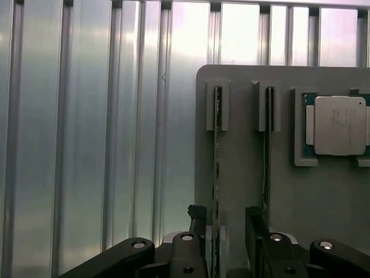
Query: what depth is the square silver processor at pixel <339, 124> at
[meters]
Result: 0.202 m
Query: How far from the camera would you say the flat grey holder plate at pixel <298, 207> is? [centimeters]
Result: 21.3 cm
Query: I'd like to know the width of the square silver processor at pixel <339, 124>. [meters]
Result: 0.038 m
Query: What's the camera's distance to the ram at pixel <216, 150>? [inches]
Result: 7.9 in
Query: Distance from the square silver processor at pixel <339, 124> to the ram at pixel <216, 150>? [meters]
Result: 0.090 m
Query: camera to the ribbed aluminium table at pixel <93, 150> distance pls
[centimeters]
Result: 22.2 cm
